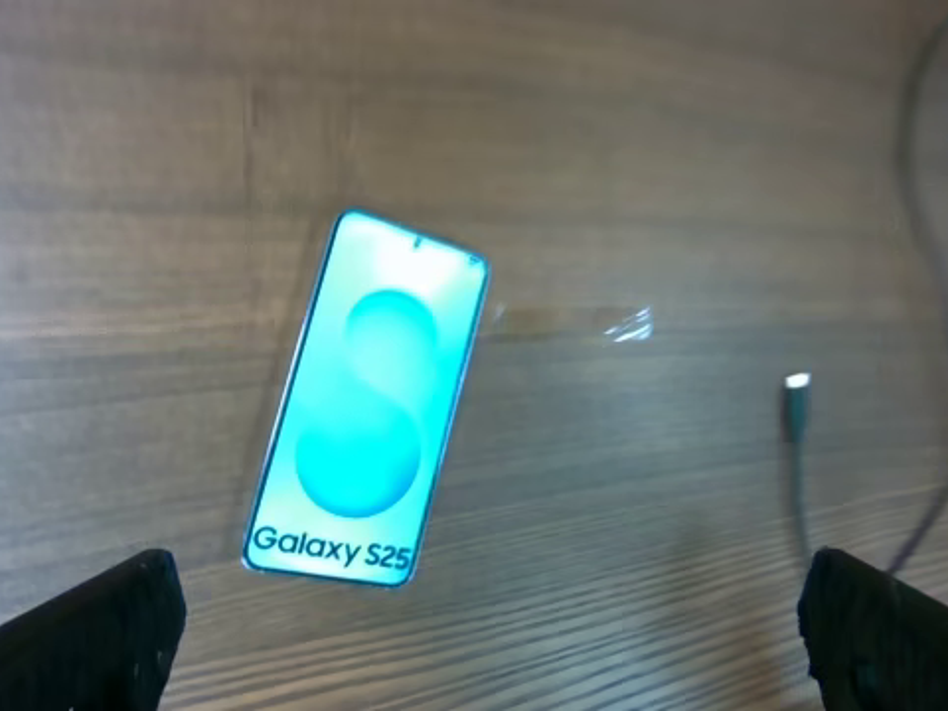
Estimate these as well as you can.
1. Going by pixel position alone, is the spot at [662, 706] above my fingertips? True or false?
False
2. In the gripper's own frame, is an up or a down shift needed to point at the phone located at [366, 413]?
Down
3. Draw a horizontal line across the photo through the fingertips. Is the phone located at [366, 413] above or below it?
Above
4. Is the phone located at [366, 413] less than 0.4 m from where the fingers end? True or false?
True
